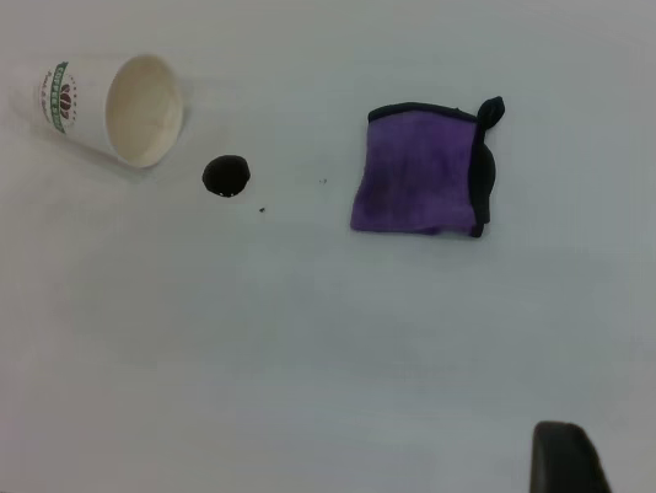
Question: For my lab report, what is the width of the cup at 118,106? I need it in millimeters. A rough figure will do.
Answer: About 70 mm across.

